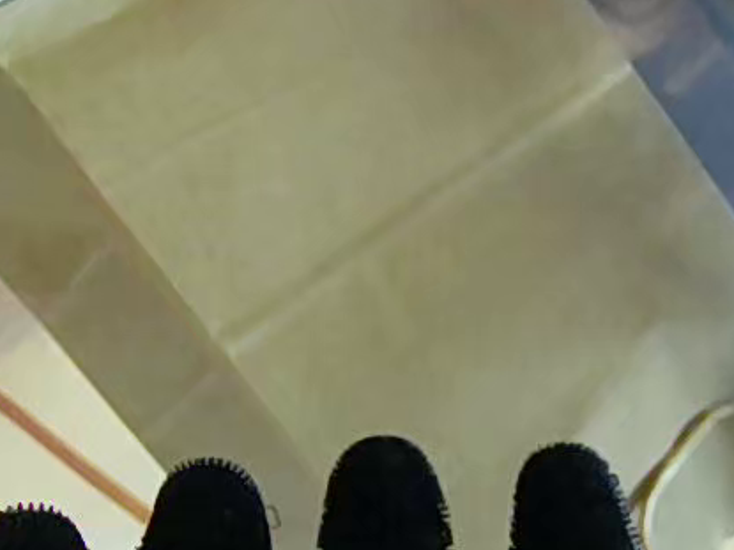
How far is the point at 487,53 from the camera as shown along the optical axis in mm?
352

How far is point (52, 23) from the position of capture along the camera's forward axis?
276mm

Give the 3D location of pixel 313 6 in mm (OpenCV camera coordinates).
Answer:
(-16, -84, 322)

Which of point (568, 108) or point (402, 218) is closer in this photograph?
point (402, 218)

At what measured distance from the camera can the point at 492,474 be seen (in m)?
0.287

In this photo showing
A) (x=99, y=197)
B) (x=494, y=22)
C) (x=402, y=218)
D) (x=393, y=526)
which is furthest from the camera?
(x=494, y=22)

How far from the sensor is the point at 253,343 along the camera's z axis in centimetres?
26.8

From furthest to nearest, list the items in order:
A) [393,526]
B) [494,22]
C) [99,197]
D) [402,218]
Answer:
1. [494,22]
2. [402,218]
3. [99,197]
4. [393,526]

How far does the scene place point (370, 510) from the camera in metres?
0.110

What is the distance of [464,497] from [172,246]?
0.361 feet

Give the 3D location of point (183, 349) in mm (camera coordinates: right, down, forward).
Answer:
(-52, 22, 278)

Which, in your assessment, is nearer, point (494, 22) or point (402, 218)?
point (402, 218)

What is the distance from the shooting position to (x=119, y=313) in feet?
0.977

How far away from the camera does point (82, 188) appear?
0.887 feet

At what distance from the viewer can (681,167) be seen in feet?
1.244

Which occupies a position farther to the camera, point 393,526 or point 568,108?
point 568,108

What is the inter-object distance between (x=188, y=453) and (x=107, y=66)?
12.3cm

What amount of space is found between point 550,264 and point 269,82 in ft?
0.360

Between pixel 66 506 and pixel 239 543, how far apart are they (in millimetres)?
550

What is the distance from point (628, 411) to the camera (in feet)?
1.054

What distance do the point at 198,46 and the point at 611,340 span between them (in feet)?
0.534

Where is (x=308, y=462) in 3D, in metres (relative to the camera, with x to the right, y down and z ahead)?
(-0.016, 0.052, 0.263)
